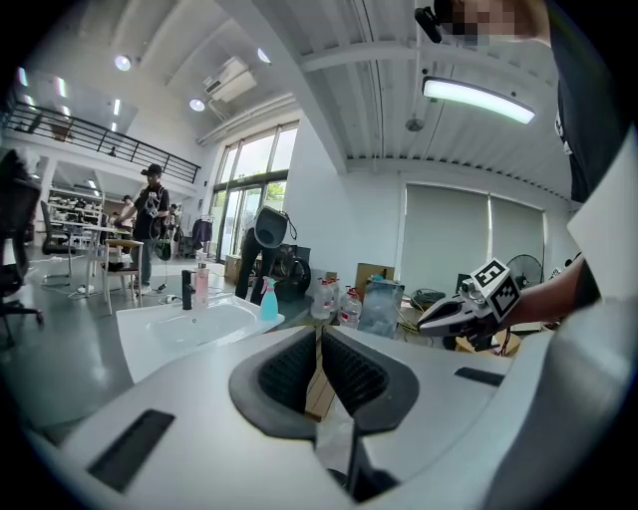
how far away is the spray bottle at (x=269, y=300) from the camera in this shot ~0.65 metres
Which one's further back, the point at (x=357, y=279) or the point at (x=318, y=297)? the point at (x=357, y=279)
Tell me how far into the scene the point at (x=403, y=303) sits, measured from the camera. ~2.38 metres
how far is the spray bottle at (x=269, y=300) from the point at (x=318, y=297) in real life ~1.51 metres
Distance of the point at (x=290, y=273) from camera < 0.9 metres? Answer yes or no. no
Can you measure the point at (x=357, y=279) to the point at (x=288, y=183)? ~2.60 metres
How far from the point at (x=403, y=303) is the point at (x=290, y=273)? ~2.00 metres
